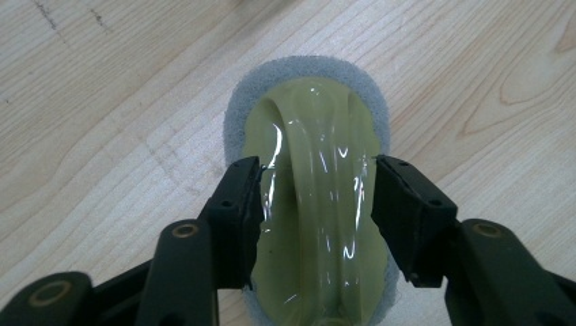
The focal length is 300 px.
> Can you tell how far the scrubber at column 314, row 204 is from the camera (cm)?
10.1 centimeters
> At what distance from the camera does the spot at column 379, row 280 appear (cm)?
12.4 centimeters
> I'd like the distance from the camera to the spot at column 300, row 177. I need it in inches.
4.0 inches
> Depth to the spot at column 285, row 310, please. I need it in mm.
121 millimeters
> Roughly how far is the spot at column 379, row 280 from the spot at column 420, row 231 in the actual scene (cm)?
5.9 centimeters
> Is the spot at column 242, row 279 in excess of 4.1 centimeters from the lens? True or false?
true
